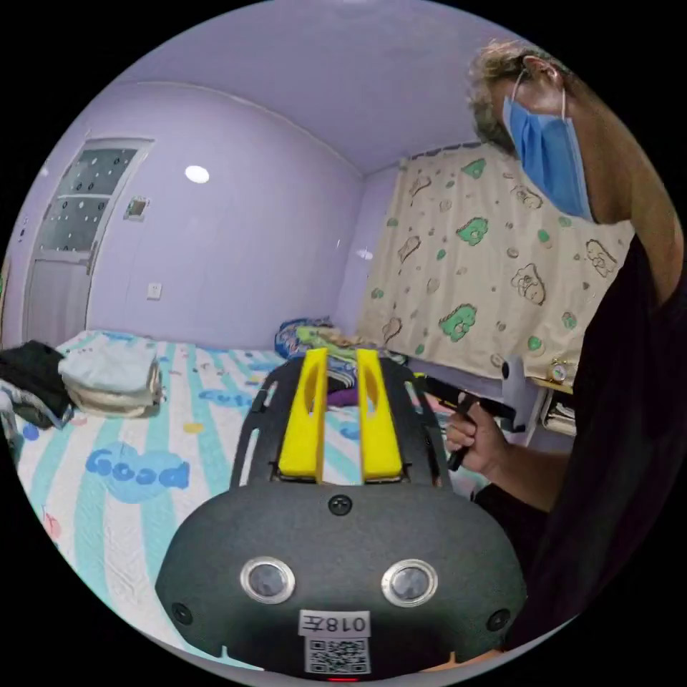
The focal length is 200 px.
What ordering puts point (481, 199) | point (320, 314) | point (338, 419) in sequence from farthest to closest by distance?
point (320, 314)
point (481, 199)
point (338, 419)

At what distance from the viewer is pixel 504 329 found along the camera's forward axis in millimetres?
1158

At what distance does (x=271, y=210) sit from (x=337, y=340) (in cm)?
149.7

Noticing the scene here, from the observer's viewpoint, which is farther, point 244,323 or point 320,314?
point 320,314

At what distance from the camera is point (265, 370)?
136.7 centimetres

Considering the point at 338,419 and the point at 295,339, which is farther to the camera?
the point at 295,339

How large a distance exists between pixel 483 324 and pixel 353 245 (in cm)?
184.2

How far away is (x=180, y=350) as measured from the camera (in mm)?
1220

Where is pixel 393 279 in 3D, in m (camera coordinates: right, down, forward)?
(0.453, -0.667, 1.833)

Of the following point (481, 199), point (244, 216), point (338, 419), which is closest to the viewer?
point (338, 419)

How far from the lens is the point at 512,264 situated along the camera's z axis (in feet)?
3.598

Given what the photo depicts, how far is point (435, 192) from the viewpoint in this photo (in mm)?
1516

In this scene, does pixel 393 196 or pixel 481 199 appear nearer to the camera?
pixel 481 199

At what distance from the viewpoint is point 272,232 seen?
69.35 inches

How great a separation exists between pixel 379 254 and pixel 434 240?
600 millimetres

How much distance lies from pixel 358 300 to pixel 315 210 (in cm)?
117.9

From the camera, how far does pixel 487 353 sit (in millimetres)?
1236

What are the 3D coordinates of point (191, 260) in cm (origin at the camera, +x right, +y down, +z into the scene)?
(-133.2, -76.0, 133.5)

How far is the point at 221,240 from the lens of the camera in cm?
146.4

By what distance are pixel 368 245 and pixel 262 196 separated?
1.309m

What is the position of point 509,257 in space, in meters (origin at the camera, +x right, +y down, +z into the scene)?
(1.216, -0.681, 1.104)

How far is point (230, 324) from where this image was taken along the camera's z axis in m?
1.711

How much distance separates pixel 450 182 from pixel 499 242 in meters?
0.847
